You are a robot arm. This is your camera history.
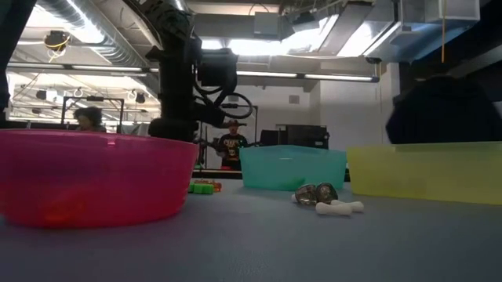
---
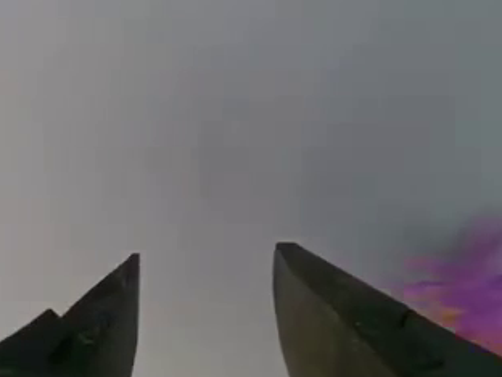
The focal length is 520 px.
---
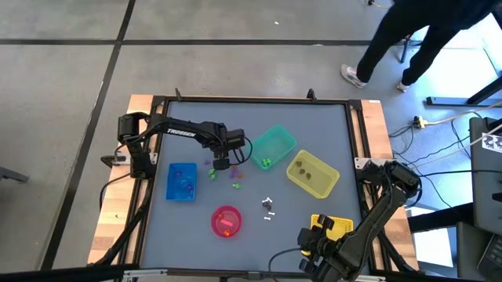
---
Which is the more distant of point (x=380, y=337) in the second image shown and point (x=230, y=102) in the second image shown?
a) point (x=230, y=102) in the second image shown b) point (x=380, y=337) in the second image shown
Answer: a)
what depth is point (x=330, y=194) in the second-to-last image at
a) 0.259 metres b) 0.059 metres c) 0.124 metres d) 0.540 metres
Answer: c)
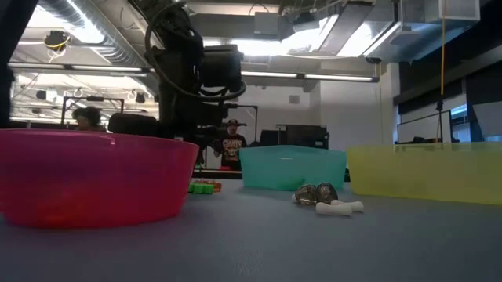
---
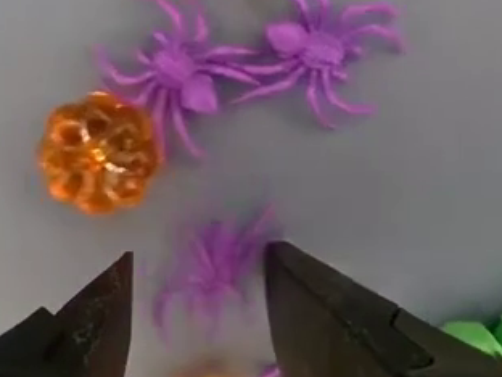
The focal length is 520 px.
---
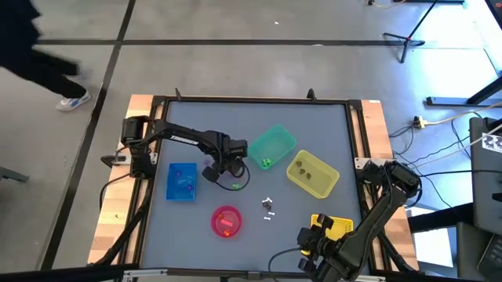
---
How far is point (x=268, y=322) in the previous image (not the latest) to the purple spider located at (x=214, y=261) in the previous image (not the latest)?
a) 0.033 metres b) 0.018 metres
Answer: b)
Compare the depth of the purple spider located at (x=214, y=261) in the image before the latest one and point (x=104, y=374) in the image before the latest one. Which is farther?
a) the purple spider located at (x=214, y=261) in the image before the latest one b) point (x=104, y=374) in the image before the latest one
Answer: a)
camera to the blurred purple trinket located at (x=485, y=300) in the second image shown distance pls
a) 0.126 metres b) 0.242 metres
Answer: a)
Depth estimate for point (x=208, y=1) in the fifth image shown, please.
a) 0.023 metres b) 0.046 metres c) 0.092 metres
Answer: c)
